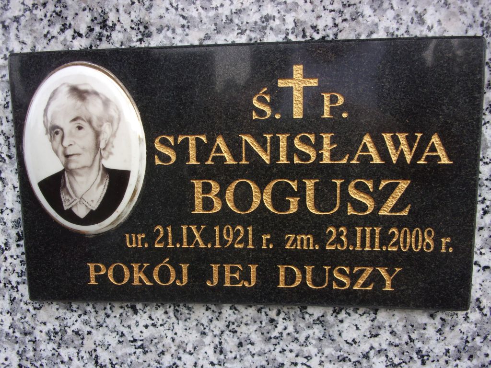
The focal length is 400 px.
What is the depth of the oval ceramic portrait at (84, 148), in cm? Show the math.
Edges: (84, 62), (84, 234)
Physical size ≈ 14.9 cm
Size in the image = 234 − 62 = 172 px
Distance = focal length × physical size ÷ size in the image = 400 × 14.9 ÷ 172 = 34.7 cm
